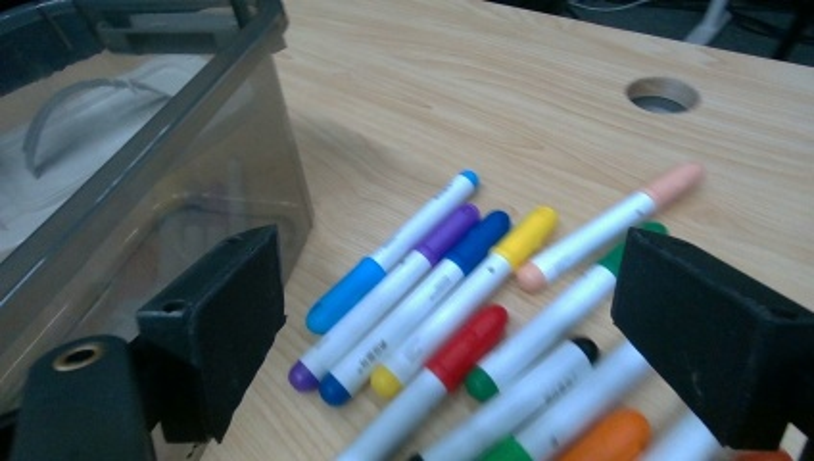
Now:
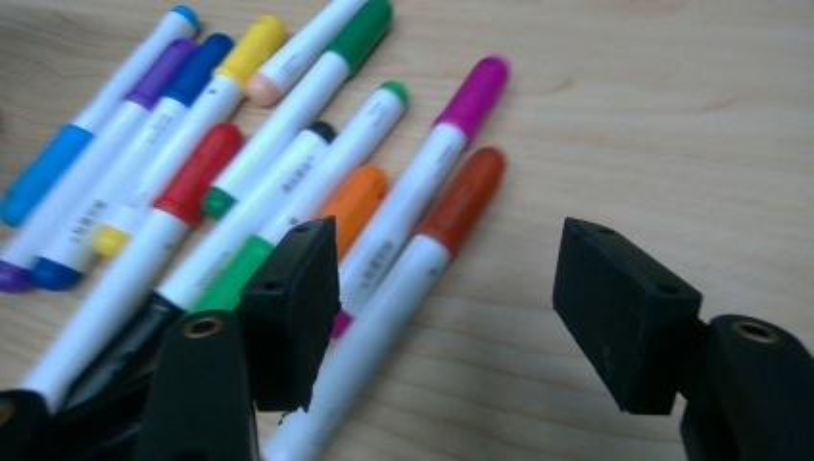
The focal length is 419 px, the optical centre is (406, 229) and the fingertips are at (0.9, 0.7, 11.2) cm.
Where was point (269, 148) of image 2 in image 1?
[534, 347]
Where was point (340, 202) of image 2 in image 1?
[602, 441]
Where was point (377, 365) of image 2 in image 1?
out of view
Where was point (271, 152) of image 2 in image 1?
[535, 352]
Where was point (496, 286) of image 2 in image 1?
out of view
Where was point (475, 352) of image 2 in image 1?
out of view
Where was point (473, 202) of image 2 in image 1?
out of view
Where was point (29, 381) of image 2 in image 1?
out of view
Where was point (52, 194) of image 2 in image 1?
[349, 319]
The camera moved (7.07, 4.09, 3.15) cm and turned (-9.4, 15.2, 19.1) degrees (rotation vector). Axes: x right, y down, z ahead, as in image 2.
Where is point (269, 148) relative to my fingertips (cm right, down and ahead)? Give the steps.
Match in image 1: (534, 347)
Lens distortion: small
Corrected for the turn = (534, 347) rotated by (9.4, -15.2, -19.1) degrees = (437, 246)
Disparity in x = 437 - 269 = 168 px
Pixels from centre = 437 - 406 = 31 px
Depth = (focal length * move right - pixels from centre * move ahead) / disparity = (419 * 7.07 - 31 * 3.15) / 168 = (2962.33 - 97.65) / 168 = 2864.68 / 168 = 17.1 cm
Right of the camera = (x - centre x) * depth / focal length = (269 - 406) * 17.1 / 419 = -5.6 cm
Down from the camera = (y - centre y) * depth / focal length = (148 - 229) * 17.1 / 419 = -3.3 cm
Offset = (right, down, depth) - fingertips = (-5.6, -3.3, 17.1) - (0.9, 0.7, 11.2) = (-6.5, -4.0, 5.9) cm
Would the fingertips close on that exact spot? no
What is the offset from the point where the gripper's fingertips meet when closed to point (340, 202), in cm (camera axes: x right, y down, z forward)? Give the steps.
Match in image 1: (602, 441)
Lens distortion: small
Corrected for the turn = (602, 441) rotated by (9.4, -15.2, -19.1) degrees = (512, 300)
Disparity in x = 512 - 340 = 172 px
Pixels from centre = 512 - 406 = 106 px
Depth = (focal length * move right - pixels from centre * move ahead) / disparity = (419 * 7.07 - 106 * 3.15) / 172 = (2962.33 - 333.9) / 172 = 2628.43 / 172 = 15.3 cm
Right of the camera = (x - centre x) * depth / focal length = (340 - 406) * 15.3 / 419 = -2.4 cm
Down from the camera = (y - centre y) * depth / focal length = (202 - 229) * 15.3 / 419 = -1.0 cm
Offset = (right, down, depth) - fingertips = (-2.4, -1.0, 15.3) - (0.9, 0.7, 11.2) = (-3.3, -1.7, 4.1) cm
Would the fingertips close on that exact spot? no
